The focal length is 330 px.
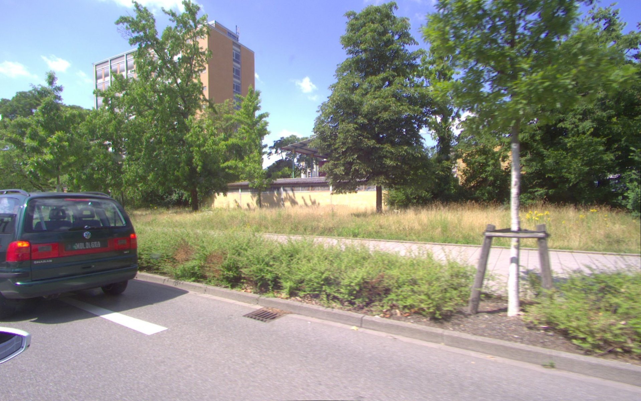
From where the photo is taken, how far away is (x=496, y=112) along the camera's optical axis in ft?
14.5

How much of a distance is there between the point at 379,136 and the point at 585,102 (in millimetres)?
14586

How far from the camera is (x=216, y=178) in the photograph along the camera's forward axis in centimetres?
2489

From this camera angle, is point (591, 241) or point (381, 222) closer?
point (591, 241)

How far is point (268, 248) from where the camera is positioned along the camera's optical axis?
19.3 feet

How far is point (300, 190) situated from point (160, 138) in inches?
491

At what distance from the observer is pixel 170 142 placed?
23.6m

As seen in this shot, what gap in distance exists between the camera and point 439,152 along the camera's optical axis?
21.1 metres

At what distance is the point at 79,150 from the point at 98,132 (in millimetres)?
11576

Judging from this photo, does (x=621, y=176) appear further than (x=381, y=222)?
Yes

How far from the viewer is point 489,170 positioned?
18588 millimetres

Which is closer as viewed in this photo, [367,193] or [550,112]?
[550,112]

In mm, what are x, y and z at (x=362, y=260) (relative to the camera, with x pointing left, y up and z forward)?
(-713, -896, 5670)

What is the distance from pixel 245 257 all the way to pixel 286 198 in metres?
26.1

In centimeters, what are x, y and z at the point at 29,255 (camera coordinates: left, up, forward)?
(380, -62, 428)

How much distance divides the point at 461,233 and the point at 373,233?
120 inches

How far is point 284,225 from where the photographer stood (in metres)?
14.1

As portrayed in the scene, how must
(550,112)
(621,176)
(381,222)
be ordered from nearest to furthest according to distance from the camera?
1. (550,112)
2. (381,222)
3. (621,176)

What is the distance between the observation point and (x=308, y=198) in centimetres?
3057

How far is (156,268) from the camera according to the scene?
7.28 meters

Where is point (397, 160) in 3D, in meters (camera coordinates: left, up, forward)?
(-3.66, 2.11, 15.60)

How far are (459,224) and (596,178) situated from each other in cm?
1146

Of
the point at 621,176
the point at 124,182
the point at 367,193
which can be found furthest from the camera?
the point at 367,193
